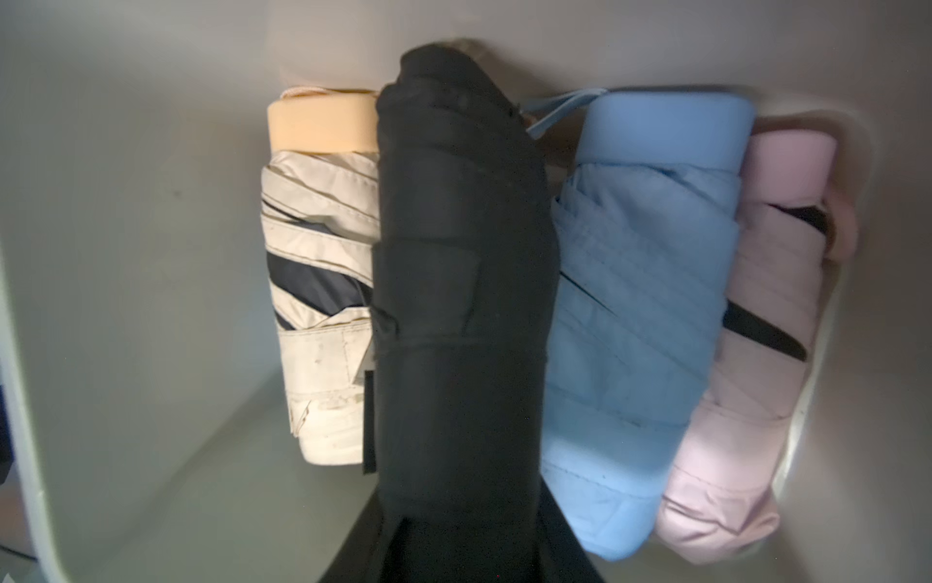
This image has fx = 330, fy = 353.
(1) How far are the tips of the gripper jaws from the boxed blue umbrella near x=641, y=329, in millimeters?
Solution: Around 73 millimeters.
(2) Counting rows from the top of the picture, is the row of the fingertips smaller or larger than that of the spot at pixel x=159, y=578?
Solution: Smaller.
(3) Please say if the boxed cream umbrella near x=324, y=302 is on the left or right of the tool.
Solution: Left.
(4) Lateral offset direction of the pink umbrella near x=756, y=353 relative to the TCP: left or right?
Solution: Right.
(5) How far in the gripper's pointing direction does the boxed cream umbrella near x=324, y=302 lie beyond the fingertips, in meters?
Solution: Around 0.061 meters.
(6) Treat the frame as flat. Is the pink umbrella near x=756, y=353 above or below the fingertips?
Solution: Above.
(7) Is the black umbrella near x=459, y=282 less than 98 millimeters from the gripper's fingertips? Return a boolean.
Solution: True
